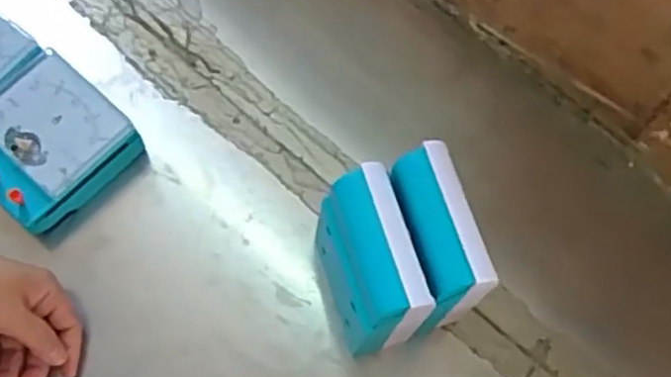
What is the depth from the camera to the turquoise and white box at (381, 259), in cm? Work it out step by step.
Opposite edges: (334, 181), (395, 345)
Actual size across the line of sight ≈ 12.4 cm
Apparent size = sqrt((395 - 334)^2 + (345 - 181)^2) = 175 px
Focal length ≈ 720 px
Distance = focal length * actual size / apparent size = 720 * 12.4 / 175 = 51.0 cm
